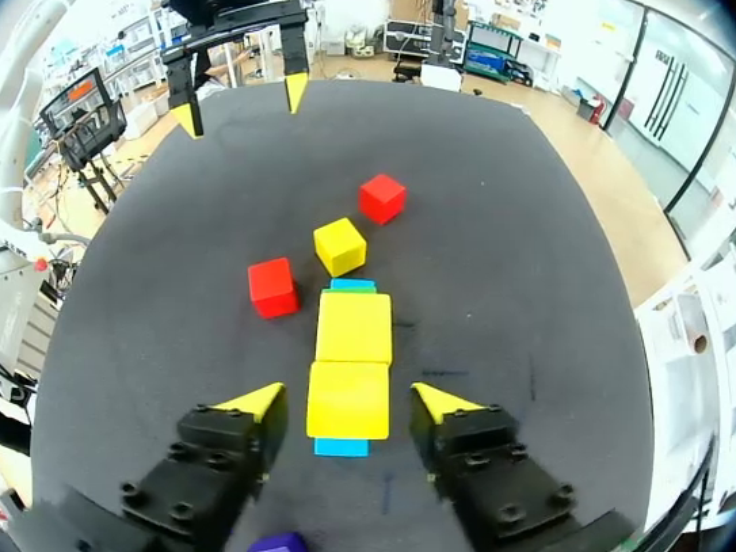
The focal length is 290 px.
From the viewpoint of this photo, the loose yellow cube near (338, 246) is 211mm away.
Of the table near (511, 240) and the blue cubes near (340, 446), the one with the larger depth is the table.
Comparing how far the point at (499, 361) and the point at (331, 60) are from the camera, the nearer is the point at (499, 361).
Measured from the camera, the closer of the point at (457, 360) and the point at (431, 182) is the point at (457, 360).
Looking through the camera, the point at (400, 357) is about 195mm away.
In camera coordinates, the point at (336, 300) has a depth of 118mm.
